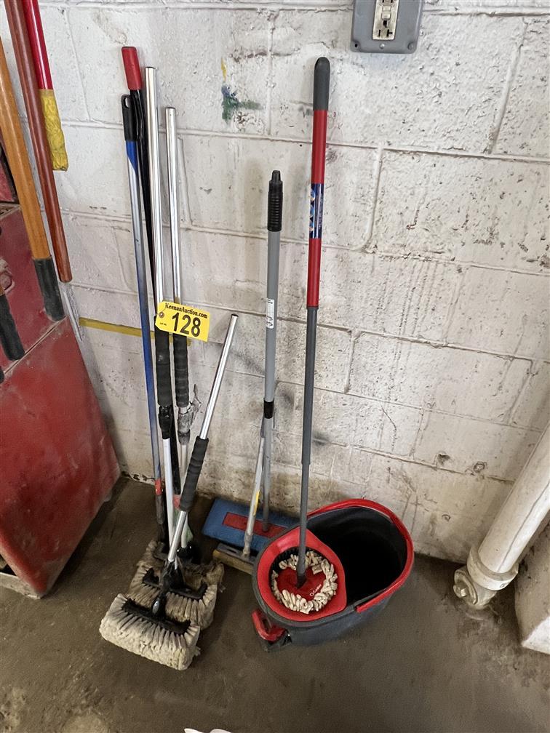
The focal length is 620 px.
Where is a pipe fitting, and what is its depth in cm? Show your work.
Location: (479, 581)
Edges: (452, 587), (517, 573)
Span in the image = √((517 − 452)² + (587 − 573)²) = 66 px
Actual span ≈ 18.4 cm
Depth = focal length × actual span / span in the image = 620 × 18.4 / 66 = 172.8 cm
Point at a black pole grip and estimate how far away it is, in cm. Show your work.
Location: (163, 368)
Edges: (159, 329), (165, 406)
Span in the image = √((165 − 159)² + (406 − 329)²) = 77 px
Actual span ≈ 18.5 cm
Depth = focal length × actual span / span in the image = 620 × 18.5 / 77 = 149.0 cm
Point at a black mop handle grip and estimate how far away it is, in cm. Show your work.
Location: (193, 473)
Edges: (183, 511), (202, 438)
Span in the image = √((202 − 183)² + (511 − 438)²) = 75 px
Actual span ≈ 18.8 cm
Depth = focal length × actual span / span in the image = 620 × 18.8 / 75 = 155.4 cm
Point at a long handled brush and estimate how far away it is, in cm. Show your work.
Location: (160, 297)
Edges: (149, 67), (171, 539)
Span in the image = √((171 − 149)² + (539 − 67)²) = 473 px
Actual span ≈ 110.8 cm
Depth = focal length × actual span / span in the image = 620 × 110.8 / 473 = 145.2 cm
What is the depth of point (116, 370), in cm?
181.0
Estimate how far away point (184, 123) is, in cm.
133.6
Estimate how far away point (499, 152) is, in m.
1.224
